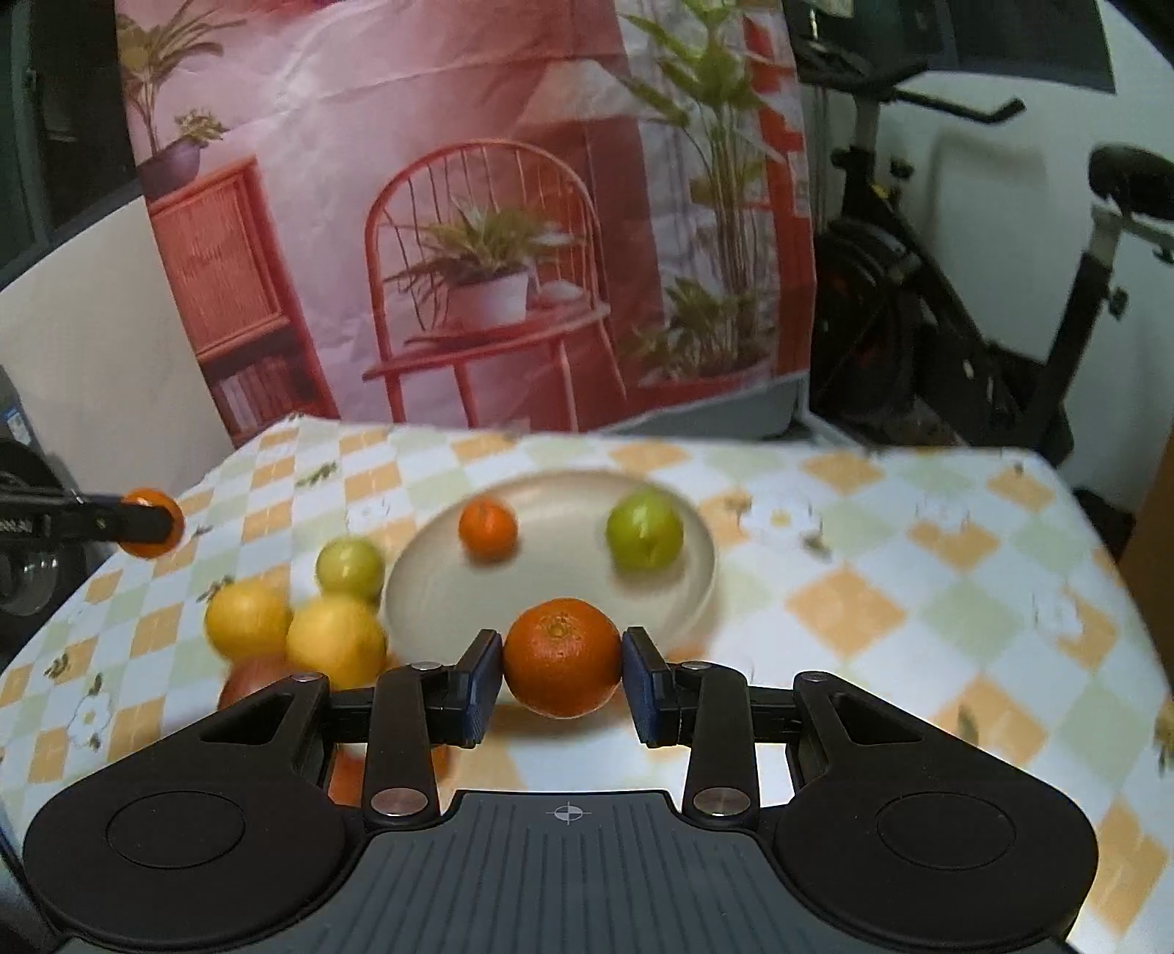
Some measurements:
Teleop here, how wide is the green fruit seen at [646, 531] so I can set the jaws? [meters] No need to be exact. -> I'd say 0.04 m.
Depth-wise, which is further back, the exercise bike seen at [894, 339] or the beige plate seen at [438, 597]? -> The farther one is the exercise bike.
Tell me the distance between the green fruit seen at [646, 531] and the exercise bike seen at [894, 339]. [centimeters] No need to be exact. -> Just about 105 cm.
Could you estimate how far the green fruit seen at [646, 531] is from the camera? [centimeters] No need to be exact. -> 31 cm from the camera.
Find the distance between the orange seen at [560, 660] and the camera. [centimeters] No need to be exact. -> About 14 cm from the camera.
